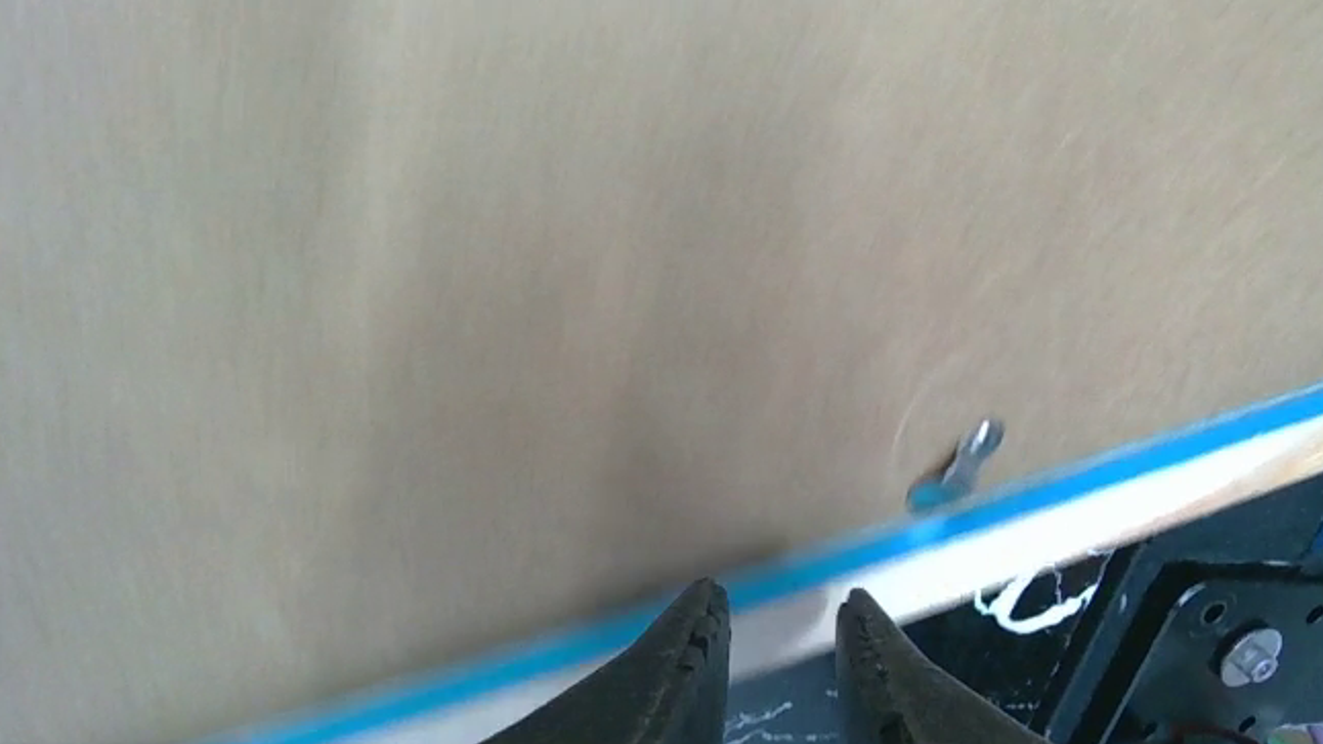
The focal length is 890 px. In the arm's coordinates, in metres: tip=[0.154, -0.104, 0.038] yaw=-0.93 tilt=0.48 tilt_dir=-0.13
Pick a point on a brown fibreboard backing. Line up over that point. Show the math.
Brown fibreboard backing: at (492, 304)
Where the gripper would land: (733, 518)
Gap right in the picture ≈ -0.037 m
Gap up in the picture ≈ 0.048 m
Picture right, in the arm's axes = (cos(yaw), sin(yaw)) = (cos(-0.93), sin(-0.93)) = (0.598, -0.802)
Picture up, in the arm's axes = (-sin(yaw), cos(yaw)) = (0.802, 0.598)
Move = gap right · picture right + gap up · picture up = -0.037 · (0.598, -0.802) + 0.048 · (0.802, 0.598) = (0.016, 0.058) m
New position = tip + move = (0.154, -0.104) + (0.016, 0.058) = (0.170, -0.046) m
Length of the move = √(0.016² + 0.058²) = 0.060 m
Lined up to begin with (within 0.02 m)? 0.060 ≥ 0.02, so no
